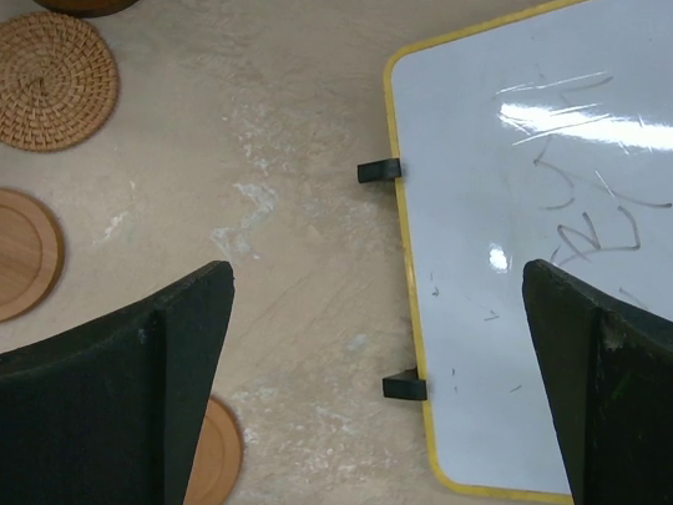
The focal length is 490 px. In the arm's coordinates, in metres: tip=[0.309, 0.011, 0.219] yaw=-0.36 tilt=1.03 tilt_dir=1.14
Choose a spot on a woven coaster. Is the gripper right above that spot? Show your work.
Woven coaster: at (44, 66)
Going straight down, the gripper lands at: (344, 277)
Error right in the image ≈ -0.211 m
Error up in the image ≈ 0.145 m
Image right, in the arm's axes = (cos(yaw), sin(yaw)) = (cos(-0.36), sin(-0.36)) = (0.936, -0.352)
Image up, in the arm's axes = (-sin(yaw), cos(yaw)) = (0.352, 0.936)
Move = error right × image right + error up × image up = -0.211 × (0.936, -0.352) + 0.145 × (0.352, 0.936) = (-0.146, 0.210) m
Target = tip + move = (0.309, 0.011) + (-0.146, 0.210) = (0.163, 0.221) m
Distance to move = √((-0.146)² + 0.210²) = 0.256 m
Lined up (within 0.02 m)? 0.256 ≥ 0.02, so no
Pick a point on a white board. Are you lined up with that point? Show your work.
White board: at (578, 136)
Going straight down, the gripper lands at: (344, 277)
Error right in the image ≈ 0.133 m
Error up in the image ≈ 0.081 m
Image right, in the arm's axes = (cos(yaw), sin(yaw)) = (cos(-0.36), sin(-0.36)) = (0.936, -0.352)
Image up, in the arm's axes = (-sin(yaw), cos(yaw)) = (0.352, 0.936)
Move = error right × image right + error up × image up = 0.133 × (0.936, -0.352) + 0.081 × (0.352, 0.936) = (0.153, 0.029) m
Target = tip + move = (0.309, 0.011) + (0.153, 0.029) = (0.462, 0.040) m
Distance to move = √(0.153² + 0.029²) = 0.156 m
Lined up (within 0.02 m)? 0.156 ≥ 0.02, so no
